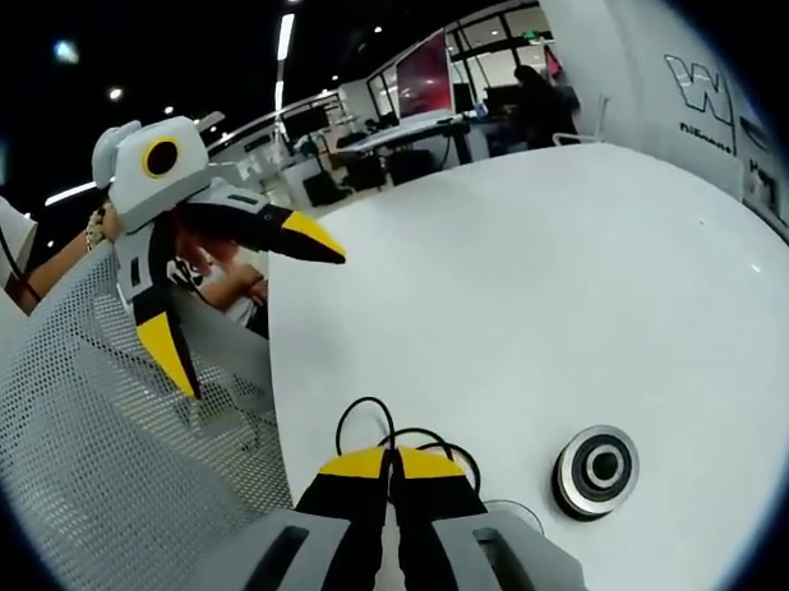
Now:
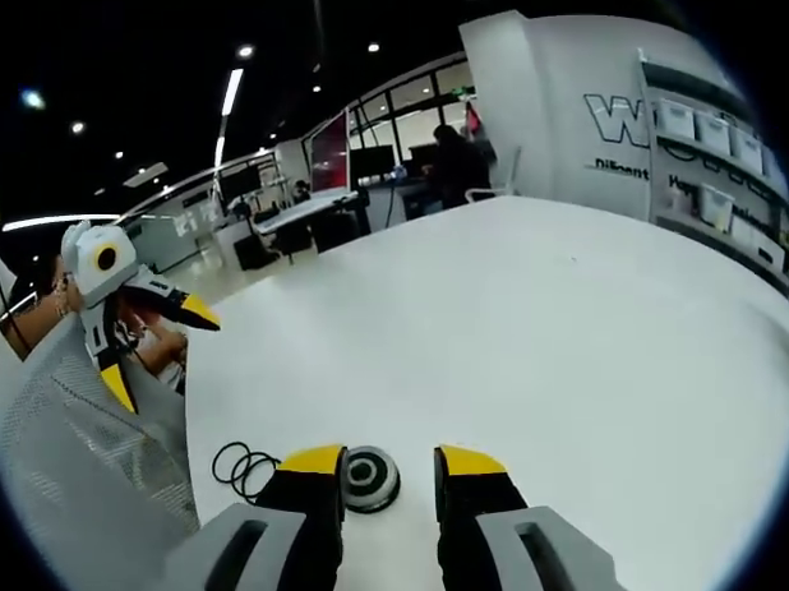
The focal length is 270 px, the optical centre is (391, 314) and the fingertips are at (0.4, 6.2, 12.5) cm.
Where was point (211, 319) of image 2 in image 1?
[328, 244]
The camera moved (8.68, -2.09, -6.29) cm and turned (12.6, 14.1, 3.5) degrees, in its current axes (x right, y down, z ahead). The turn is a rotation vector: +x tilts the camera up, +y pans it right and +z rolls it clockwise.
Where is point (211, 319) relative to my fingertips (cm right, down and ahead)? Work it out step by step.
Match in image 1: (328, 244)
Lens distortion: too large to triangulate
Estimated depth ~ 21.7 cm
Right of the camera ~ -17.2 cm
Down from the camera ~ 0.5 cm
From the fingertips = (right, down, depth) - fingertips = (-17.2, 0.5, 21.7) - (0.4, 6.2, 12.5) = (-17.6, -5.7, 9.2) cm
Would closing now pinch that exact spot? no
